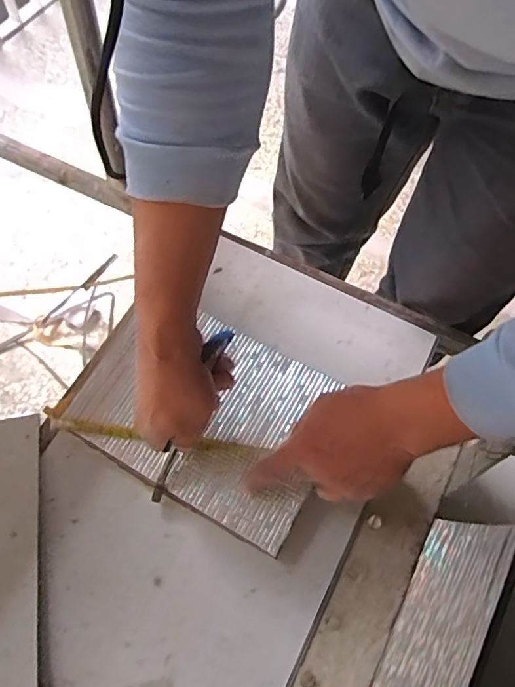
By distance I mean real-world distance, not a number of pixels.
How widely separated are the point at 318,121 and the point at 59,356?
0.783 meters

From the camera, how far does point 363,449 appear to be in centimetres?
42.4

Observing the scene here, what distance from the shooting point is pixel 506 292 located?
0.618 meters

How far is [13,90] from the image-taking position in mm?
1469

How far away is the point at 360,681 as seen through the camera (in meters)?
0.459

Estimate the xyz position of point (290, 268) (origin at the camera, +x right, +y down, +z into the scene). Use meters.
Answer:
(0.040, -0.090, 0.632)

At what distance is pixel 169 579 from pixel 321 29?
52.6cm

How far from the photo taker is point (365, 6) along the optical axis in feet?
1.427

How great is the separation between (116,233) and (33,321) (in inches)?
11.22

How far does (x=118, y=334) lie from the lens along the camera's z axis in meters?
0.569

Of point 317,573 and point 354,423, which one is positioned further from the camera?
point 317,573

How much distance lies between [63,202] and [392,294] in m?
0.938

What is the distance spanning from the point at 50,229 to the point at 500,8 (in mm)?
1206

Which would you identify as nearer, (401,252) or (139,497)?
(139,497)

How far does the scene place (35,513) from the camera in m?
0.502

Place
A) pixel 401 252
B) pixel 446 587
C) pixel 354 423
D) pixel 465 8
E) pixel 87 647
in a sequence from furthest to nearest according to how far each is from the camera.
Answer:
pixel 446 587 → pixel 401 252 → pixel 87 647 → pixel 354 423 → pixel 465 8

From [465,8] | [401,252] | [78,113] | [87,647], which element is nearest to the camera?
[465,8]

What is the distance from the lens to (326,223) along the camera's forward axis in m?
0.671

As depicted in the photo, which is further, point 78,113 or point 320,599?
point 78,113

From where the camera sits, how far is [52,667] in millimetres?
458

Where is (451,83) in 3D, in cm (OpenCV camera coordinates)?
(15.1, -20.2, 40.6)

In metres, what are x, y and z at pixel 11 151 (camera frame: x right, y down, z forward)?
(-0.335, -0.261, 0.714)

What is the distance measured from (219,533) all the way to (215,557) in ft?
0.070
